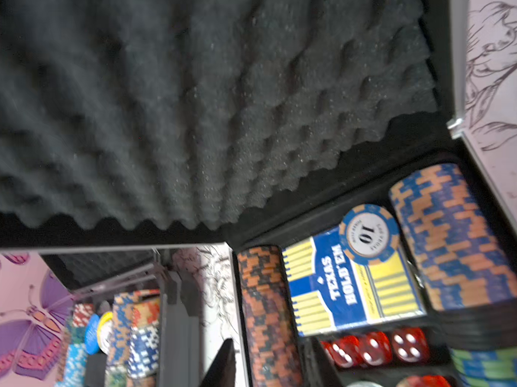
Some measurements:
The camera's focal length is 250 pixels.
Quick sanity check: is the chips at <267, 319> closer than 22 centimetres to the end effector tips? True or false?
True.

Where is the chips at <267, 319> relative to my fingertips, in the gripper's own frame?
Left 0.3 centimetres; down 7.4 centimetres; forward 8.0 centimetres.

